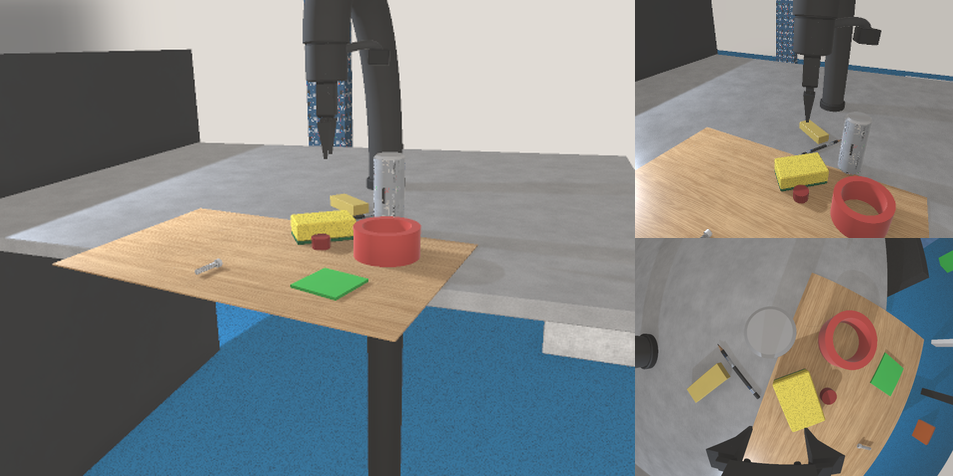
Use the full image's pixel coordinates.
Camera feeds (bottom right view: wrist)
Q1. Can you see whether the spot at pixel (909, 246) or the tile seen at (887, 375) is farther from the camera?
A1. the spot at pixel (909, 246)

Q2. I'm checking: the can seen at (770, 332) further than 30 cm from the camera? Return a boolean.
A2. false

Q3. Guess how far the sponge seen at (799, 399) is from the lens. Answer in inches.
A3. 9.7 in

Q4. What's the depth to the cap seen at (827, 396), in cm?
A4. 26.7 cm

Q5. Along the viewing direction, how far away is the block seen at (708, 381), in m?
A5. 0.248 m

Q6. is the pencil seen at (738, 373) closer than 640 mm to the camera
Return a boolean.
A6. true

